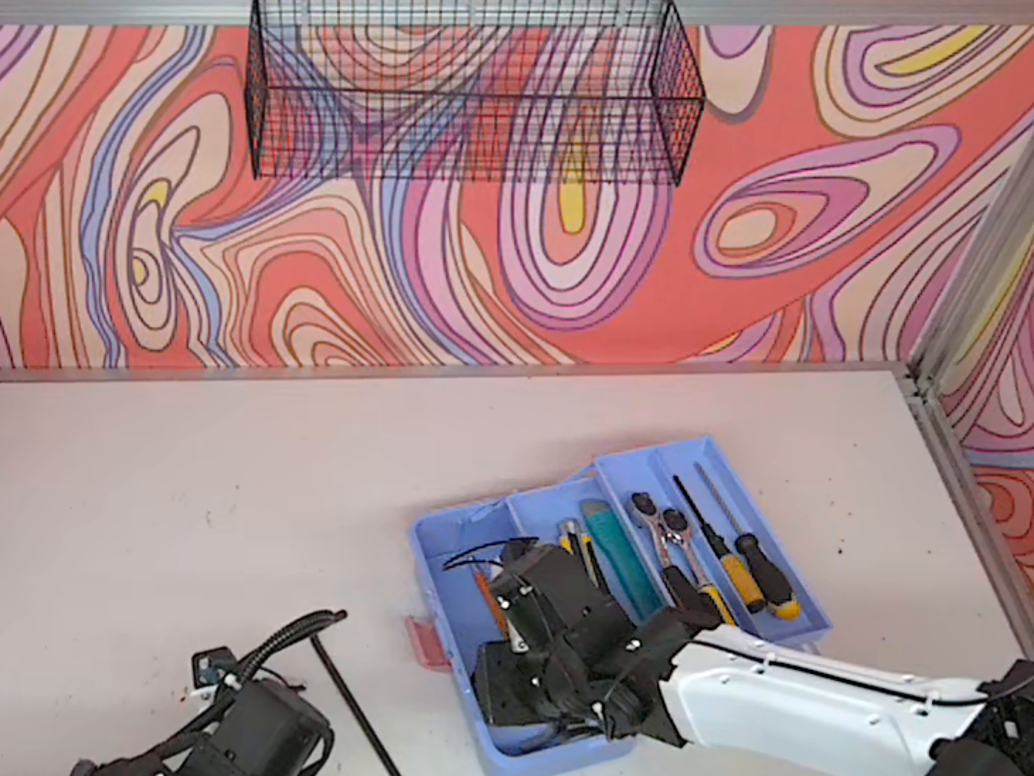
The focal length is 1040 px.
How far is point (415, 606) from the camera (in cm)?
102.7
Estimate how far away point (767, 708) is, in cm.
57.8
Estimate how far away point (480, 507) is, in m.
1.027
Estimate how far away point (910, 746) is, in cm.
50.4
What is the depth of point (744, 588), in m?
0.897
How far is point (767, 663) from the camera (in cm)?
59.4
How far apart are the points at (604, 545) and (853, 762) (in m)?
0.449
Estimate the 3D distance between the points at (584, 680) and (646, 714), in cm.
5.2
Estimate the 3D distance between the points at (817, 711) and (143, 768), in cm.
39.0
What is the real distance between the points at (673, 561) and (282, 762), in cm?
42.6
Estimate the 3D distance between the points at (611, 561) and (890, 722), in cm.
45.6
